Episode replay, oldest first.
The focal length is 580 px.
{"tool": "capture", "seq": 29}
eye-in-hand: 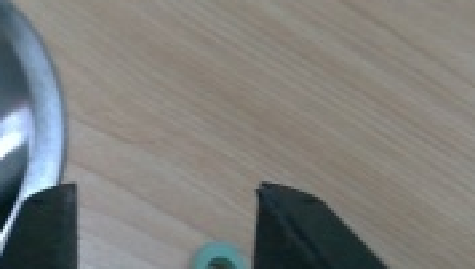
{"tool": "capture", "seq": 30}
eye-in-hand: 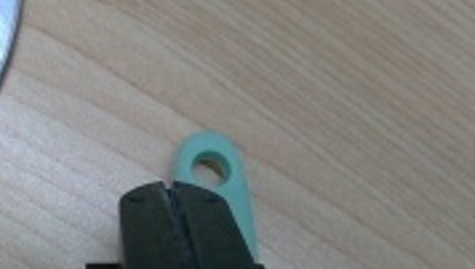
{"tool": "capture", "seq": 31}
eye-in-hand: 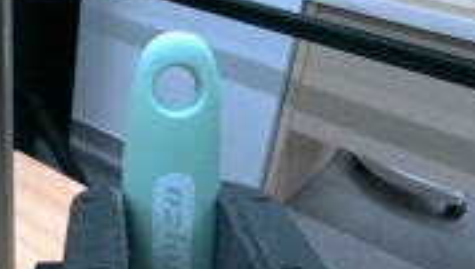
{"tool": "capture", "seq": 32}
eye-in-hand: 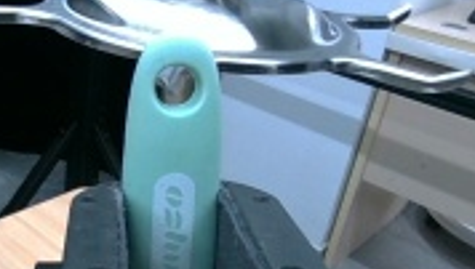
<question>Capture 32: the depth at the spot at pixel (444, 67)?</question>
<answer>roughly 1.403 metres</answer>
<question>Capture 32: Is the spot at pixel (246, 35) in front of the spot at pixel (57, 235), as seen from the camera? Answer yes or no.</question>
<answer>yes</answer>
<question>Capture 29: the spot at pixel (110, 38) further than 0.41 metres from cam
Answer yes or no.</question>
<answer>no</answer>
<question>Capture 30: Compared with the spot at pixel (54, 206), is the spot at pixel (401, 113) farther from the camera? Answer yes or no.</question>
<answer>yes</answer>
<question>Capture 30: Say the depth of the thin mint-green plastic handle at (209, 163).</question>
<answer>roughly 0.127 metres</answer>
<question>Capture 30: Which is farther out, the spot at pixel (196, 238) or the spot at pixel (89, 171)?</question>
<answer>the spot at pixel (89, 171)</answer>
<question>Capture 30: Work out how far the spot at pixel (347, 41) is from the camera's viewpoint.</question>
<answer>roughly 0.144 metres</answer>
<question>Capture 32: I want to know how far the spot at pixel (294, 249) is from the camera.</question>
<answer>roughly 0.084 metres</answer>
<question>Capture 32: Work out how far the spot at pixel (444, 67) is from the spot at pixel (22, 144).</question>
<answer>roughly 1.327 metres</answer>
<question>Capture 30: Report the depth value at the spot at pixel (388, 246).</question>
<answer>roughly 0.129 metres</answer>
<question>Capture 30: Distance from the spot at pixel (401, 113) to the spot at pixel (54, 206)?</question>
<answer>roughly 0.080 metres</answer>
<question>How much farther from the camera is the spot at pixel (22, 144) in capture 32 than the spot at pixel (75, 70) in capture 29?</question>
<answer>1.781 metres</answer>
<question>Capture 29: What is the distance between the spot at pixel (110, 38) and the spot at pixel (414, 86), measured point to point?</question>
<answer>roughly 0.097 metres</answer>
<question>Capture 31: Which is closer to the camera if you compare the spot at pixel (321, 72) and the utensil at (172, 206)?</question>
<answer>the utensil at (172, 206)</answer>
